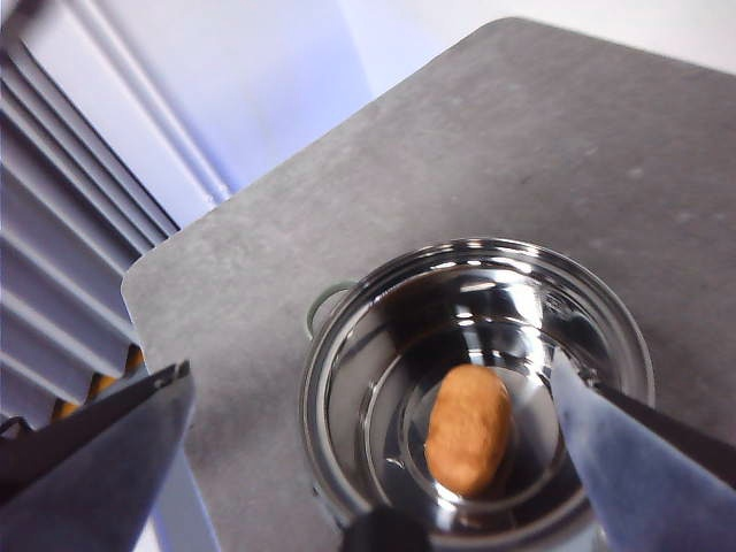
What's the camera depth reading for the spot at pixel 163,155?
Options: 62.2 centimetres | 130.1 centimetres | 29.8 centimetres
130.1 centimetres
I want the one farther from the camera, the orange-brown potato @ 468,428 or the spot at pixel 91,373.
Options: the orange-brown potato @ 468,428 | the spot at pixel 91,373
the spot at pixel 91,373
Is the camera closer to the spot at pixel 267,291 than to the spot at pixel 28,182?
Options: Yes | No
Yes
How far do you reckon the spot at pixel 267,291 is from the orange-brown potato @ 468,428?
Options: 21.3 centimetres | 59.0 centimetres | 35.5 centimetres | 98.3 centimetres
35.5 centimetres
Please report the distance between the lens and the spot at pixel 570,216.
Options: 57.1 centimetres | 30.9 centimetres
57.1 centimetres
